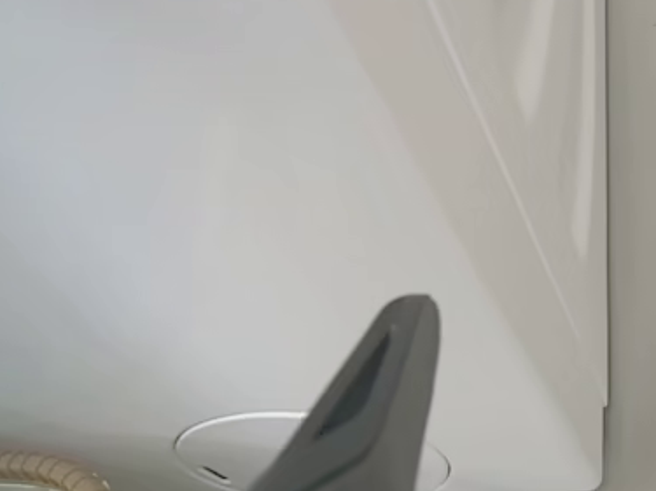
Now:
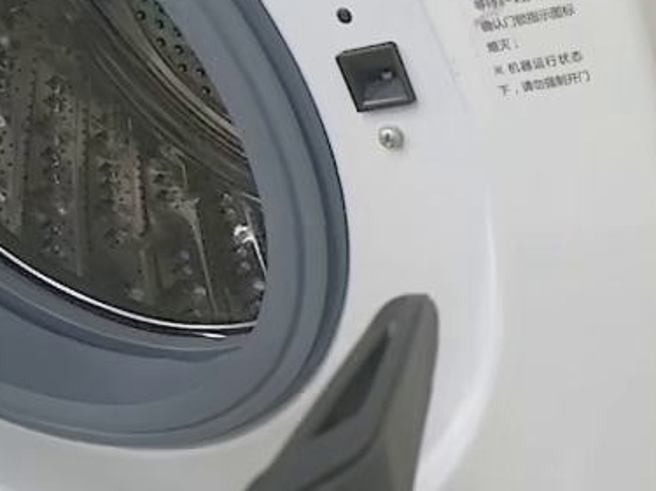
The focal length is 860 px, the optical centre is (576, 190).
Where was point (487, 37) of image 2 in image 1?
out of view
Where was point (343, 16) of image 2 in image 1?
out of view
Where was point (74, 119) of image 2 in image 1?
out of view
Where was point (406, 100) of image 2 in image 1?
out of view
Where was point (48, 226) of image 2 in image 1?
out of view
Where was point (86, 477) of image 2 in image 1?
out of view
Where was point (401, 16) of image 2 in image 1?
out of view
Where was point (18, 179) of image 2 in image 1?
out of view
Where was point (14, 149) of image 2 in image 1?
out of view
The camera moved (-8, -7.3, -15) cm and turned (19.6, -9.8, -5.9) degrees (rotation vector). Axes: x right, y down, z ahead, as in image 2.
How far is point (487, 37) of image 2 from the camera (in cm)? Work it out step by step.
Match in image 1: out of view, so can't triangulate
Estimated depth ≈ 24.7 cm
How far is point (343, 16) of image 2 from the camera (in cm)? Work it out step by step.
Match in image 1: out of view, so can't triangulate
Estimated depth ≈ 27.2 cm
